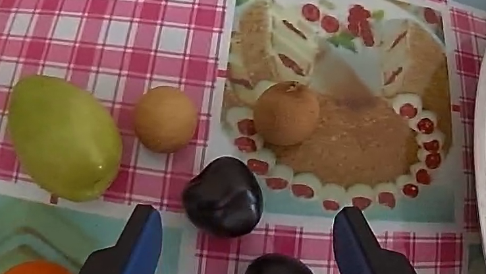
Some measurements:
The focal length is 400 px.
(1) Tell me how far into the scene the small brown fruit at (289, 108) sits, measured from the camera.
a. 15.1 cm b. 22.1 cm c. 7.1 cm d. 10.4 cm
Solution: a.
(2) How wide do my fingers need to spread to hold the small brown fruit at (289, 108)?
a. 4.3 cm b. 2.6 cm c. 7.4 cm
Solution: b.
